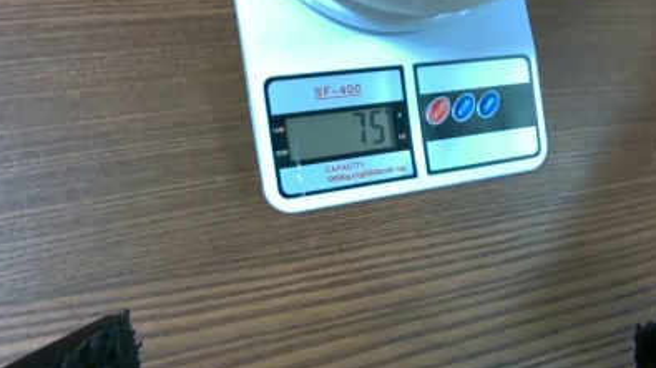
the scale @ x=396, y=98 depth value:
264 millimetres
